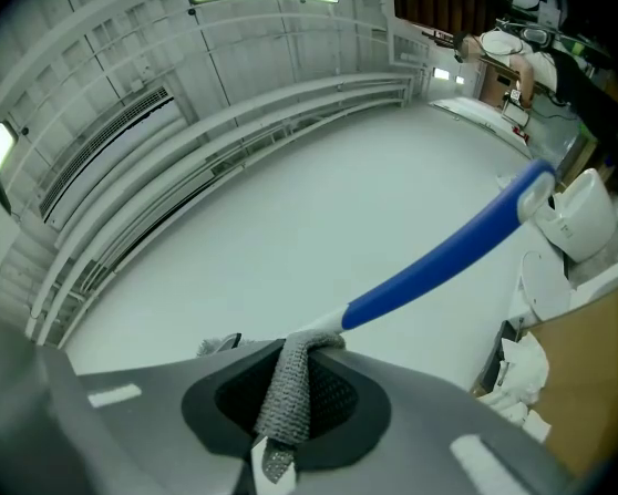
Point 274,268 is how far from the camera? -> 806 mm
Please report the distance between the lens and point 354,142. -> 1356 mm
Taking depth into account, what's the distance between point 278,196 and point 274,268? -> 520 mm
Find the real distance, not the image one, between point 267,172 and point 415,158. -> 1194 mm
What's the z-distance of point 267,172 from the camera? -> 1256 mm
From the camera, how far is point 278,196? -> 1077 mm
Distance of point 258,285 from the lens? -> 767 mm
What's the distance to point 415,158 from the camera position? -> 1159 mm
